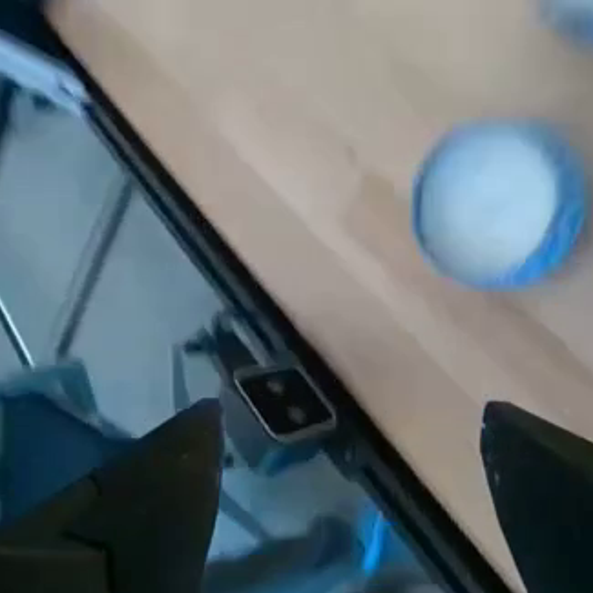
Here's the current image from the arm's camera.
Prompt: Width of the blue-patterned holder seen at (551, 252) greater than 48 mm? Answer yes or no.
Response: Yes

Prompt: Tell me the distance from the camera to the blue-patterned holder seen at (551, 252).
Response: Approximately 211 mm

